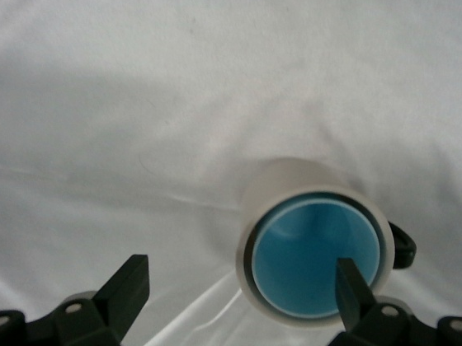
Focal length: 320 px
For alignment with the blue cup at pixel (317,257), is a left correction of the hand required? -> nope
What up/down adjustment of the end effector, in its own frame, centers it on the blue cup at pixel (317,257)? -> down 1in
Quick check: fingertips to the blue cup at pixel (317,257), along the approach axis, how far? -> approx. 3in
